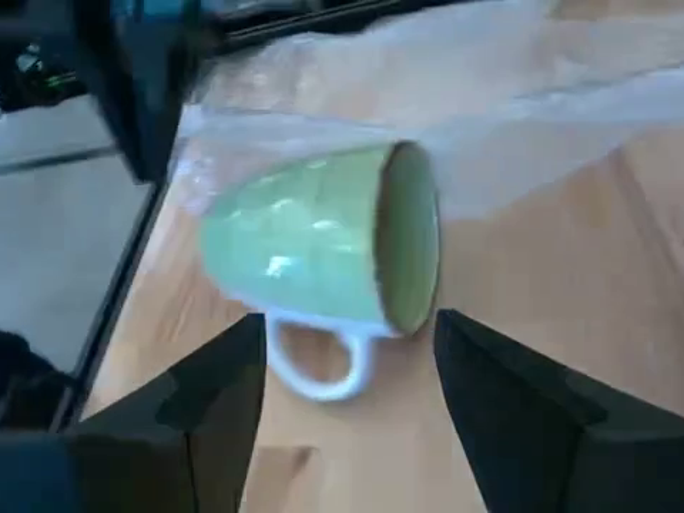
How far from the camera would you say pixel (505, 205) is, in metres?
0.276m.

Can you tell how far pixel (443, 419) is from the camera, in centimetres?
20.6cm.

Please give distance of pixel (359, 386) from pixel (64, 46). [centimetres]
20.5cm.

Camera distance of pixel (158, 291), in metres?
0.302m.

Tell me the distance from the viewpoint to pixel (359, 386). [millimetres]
221mm.

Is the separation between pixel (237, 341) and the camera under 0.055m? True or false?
False.

